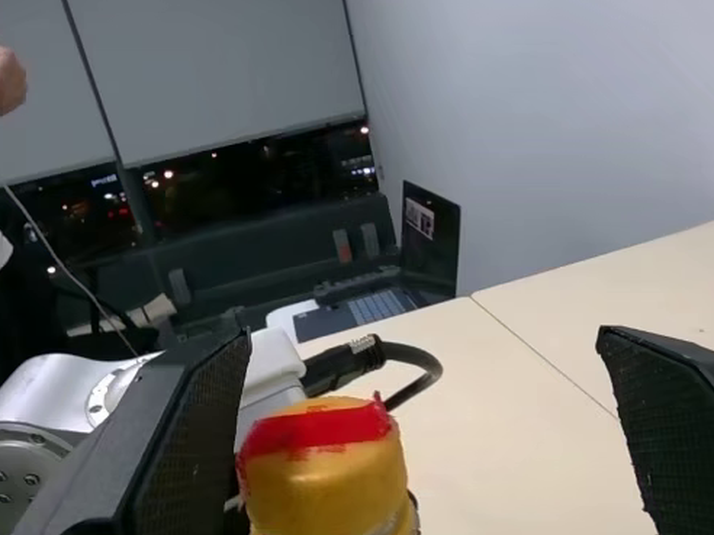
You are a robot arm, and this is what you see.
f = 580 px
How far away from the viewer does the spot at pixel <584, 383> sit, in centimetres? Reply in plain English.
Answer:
That's 48.4 cm.
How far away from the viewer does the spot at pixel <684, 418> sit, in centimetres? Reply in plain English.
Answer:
That's 7.5 cm.
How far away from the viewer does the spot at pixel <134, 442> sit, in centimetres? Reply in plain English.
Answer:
That's 6.4 cm.
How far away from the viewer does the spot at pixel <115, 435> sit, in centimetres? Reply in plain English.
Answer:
That's 6.5 cm.
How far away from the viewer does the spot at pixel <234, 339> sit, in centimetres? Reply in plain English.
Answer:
That's 9.0 cm.
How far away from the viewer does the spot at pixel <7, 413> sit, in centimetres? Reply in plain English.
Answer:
That's 22.1 cm.
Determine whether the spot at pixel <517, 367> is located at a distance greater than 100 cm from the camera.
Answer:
no
